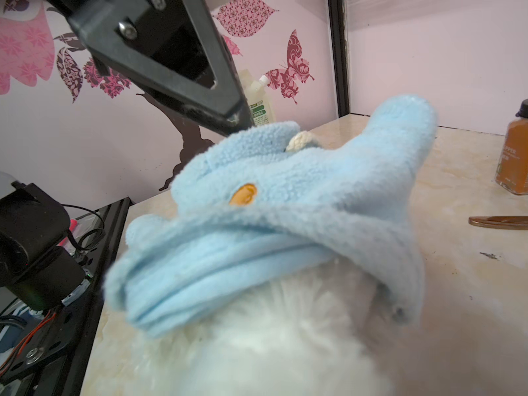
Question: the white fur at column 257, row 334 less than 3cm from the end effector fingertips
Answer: no

